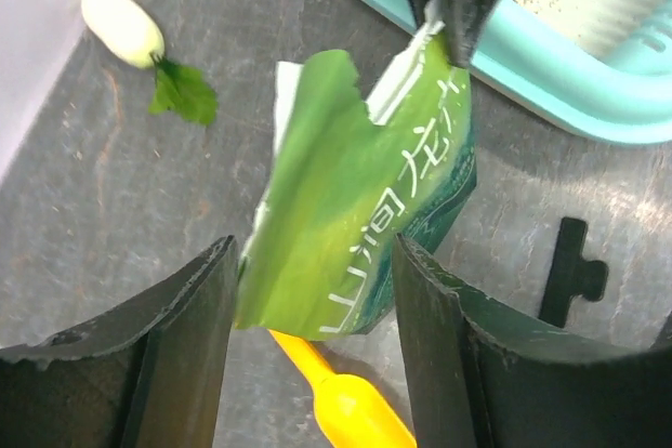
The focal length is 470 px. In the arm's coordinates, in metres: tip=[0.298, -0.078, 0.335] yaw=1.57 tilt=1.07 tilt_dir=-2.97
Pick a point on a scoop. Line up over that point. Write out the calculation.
Scoop: at (358, 421)
Going straight down, the gripper lands at: (382, 256)
Gap right in the picture ≈ -0.045 m
Gap up in the picture ≈ -0.139 m
Picture right, in the arm's axes = (cos(yaw), sin(yaw)) = (cos(1.57), sin(1.57)) = (0.001, 1.000)
Picture up, in the arm's axes = (-sin(yaw), cos(yaw)) = (-1.000, 0.001)
Move = gap right * picture right + gap up * picture up = -0.045 * (0.001, 1.000) + (-0.139) * (-1.000, 0.001) = (0.139, -0.045) m
Target = tip + move = (0.298, -0.078) + (0.139, -0.045) = (0.437, -0.123) m
Length of the move = sqrt(0.139^2 + (-0.045)^2) = 0.146 m
Lined up before moving (within 0.02 m)? 0.146 >= 0.02, so no
